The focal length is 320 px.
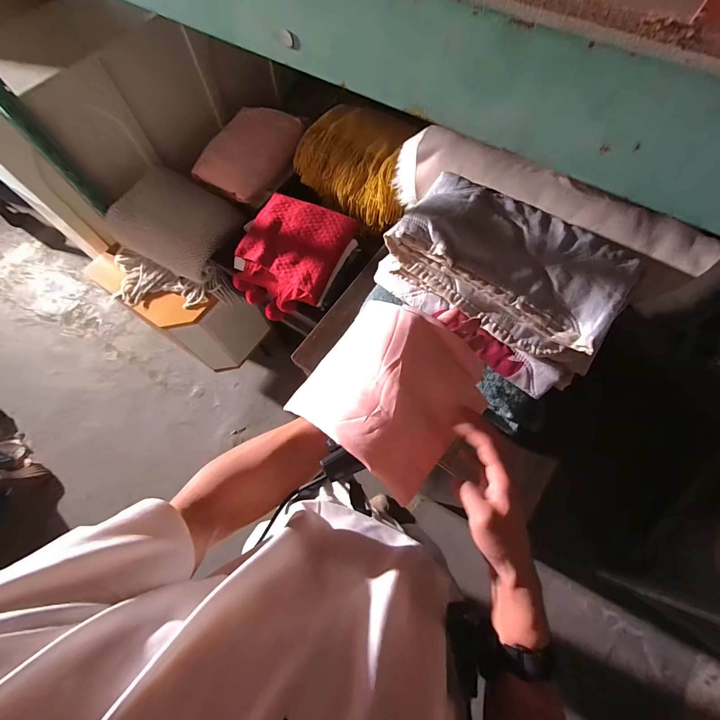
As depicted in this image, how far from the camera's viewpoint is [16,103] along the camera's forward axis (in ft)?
2.690

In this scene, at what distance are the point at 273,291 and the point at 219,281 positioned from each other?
34.8cm

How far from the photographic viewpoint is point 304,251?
792mm

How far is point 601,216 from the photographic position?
0.584m

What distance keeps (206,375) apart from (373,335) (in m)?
1.543

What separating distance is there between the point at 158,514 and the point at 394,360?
0.919 ft

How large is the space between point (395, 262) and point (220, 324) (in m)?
0.814

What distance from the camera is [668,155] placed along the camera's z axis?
16.7 cm

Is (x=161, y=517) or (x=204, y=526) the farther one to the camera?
(x=204, y=526)

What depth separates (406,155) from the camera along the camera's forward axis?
74.6 centimetres

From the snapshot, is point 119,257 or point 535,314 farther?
point 119,257

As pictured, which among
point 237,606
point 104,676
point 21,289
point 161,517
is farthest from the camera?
point 21,289

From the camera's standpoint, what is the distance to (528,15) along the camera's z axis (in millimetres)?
157

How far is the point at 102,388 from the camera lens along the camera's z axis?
1582 mm

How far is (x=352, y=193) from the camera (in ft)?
2.915

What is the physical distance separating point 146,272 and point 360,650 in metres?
1.208

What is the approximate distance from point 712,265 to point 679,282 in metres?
0.047

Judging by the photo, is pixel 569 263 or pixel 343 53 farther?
pixel 569 263

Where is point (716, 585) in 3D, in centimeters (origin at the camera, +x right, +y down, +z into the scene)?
(133.3, 84.4, 120.5)

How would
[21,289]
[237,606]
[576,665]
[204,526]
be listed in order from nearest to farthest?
1. [237,606]
2. [204,526]
3. [576,665]
4. [21,289]

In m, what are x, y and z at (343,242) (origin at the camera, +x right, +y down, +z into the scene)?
(-0.042, -0.295, 0.807)

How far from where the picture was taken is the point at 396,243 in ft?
1.743

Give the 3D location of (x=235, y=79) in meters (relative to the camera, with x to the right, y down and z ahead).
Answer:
(-0.502, -1.132, 1.302)
